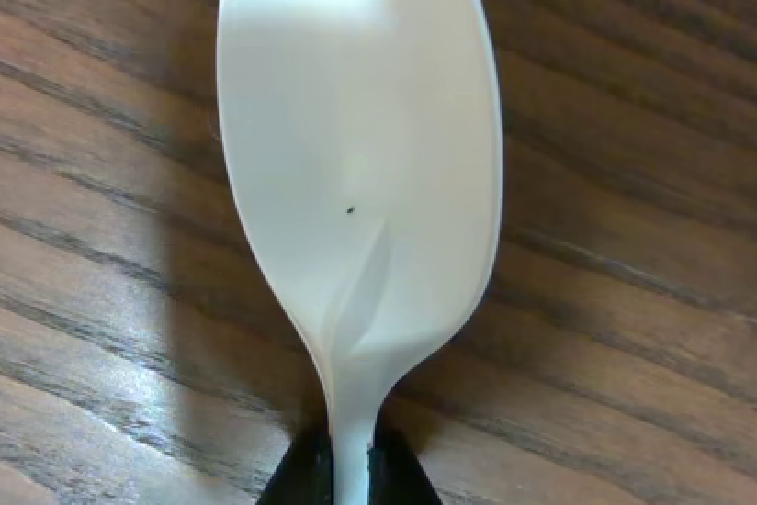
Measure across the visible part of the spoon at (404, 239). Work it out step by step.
Actual size: about 3.4 cm
Edge pixels: (257, 253), (496, 231)
Size in pixels = sqrt((496 - 257)^2 + (253 - 231)^2) = 240 px
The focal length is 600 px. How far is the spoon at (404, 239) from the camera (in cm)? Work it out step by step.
Distance from the camera = focal length * actual size / size in pixels = 600 * 3.4 / 240 = 8.5 cm
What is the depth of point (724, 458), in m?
0.098
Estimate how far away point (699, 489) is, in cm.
10.0
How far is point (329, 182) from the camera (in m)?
0.082
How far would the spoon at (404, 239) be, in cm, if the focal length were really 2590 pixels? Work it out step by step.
Distance from the camera = focal length * actual size / size in pixels = 2590 * 3.4 / 240 = 36.7 cm
